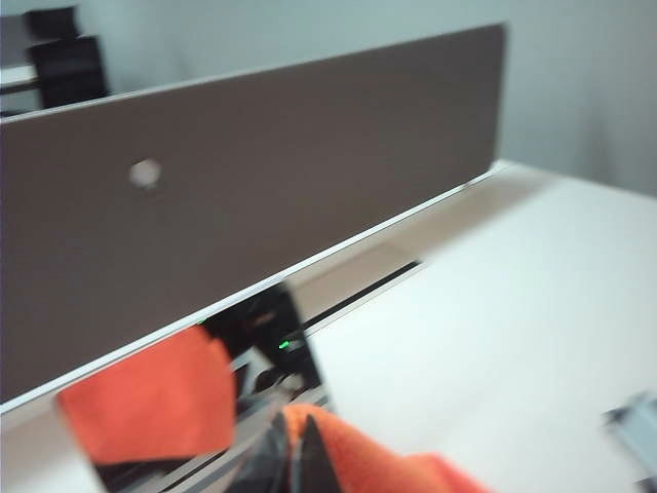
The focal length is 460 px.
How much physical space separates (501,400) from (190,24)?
8.000ft

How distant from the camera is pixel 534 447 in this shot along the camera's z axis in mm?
491

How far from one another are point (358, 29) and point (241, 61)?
80.2 centimetres

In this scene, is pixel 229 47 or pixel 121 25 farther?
pixel 121 25

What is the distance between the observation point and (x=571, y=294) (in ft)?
2.329

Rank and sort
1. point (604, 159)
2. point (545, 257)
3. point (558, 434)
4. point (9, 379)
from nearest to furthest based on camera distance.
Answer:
1. point (558, 434)
2. point (9, 379)
3. point (545, 257)
4. point (604, 159)

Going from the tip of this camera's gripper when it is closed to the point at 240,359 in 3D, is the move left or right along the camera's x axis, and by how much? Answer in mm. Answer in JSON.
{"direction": "left", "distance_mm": 71}

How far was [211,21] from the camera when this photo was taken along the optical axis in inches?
87.42

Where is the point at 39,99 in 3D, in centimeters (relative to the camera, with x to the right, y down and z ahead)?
(-168.2, -83.9, 264.2)

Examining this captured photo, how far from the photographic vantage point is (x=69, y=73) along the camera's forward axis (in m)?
2.680

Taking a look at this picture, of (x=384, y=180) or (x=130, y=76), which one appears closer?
(x=384, y=180)

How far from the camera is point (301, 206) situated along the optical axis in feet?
2.481

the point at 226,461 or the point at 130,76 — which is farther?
the point at 130,76

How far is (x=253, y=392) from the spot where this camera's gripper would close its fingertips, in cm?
31.7

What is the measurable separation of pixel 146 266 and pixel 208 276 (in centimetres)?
9.6

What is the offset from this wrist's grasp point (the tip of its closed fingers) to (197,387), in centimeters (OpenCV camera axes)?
(-9.9, 7.1, 26.9)

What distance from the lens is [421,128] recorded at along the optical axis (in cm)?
88.2

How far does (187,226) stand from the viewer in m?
0.639

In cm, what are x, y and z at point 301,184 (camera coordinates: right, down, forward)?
(-5.7, -10.1, 74.0)

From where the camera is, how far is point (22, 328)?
1.805 ft

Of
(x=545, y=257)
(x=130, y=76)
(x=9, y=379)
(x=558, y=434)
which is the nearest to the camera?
(x=558, y=434)

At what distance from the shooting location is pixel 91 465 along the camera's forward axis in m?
0.323

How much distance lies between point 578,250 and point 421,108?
1.229ft

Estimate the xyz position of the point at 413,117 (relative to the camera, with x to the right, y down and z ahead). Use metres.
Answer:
(0.139, -0.238, 0.856)

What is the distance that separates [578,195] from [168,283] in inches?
33.28

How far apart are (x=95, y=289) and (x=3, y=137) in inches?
8.06

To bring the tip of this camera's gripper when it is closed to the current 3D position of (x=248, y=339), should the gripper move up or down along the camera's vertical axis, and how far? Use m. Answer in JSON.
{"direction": "down", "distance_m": 0.039}
